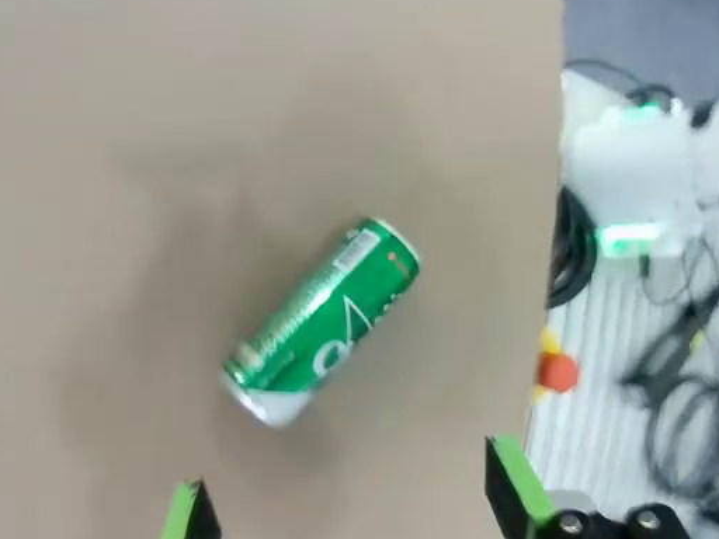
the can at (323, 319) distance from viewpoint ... 29cm
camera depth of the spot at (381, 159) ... 35cm
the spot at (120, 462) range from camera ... 29cm
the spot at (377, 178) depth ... 35cm
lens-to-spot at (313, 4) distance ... 34cm
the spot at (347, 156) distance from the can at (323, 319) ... 12cm
